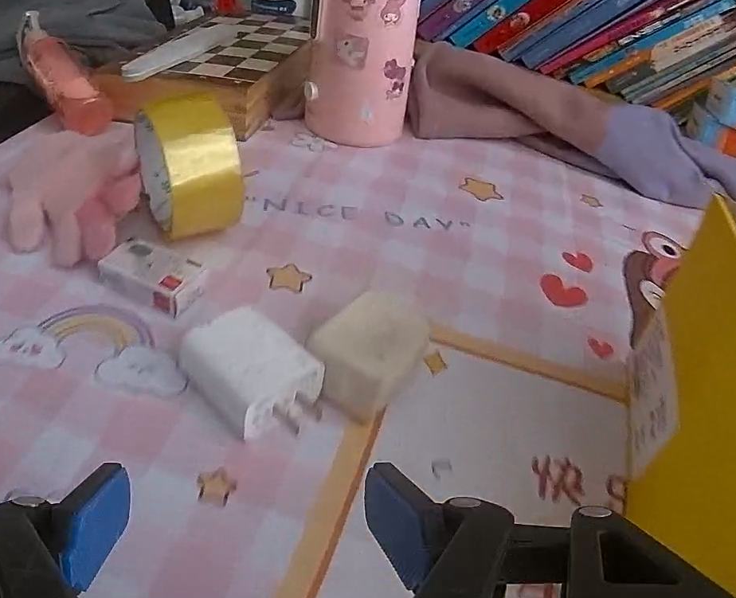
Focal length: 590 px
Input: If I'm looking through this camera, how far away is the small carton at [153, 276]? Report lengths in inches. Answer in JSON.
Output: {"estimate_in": 11.7}
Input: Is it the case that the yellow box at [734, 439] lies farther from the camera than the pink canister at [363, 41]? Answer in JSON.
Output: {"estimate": false}
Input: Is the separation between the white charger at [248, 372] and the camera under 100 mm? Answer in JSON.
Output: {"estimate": false}
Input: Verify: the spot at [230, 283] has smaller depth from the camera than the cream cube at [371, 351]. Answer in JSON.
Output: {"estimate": false}
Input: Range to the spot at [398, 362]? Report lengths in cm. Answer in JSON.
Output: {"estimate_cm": 26.1}
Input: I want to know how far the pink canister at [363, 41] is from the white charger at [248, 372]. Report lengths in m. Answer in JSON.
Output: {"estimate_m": 0.299}
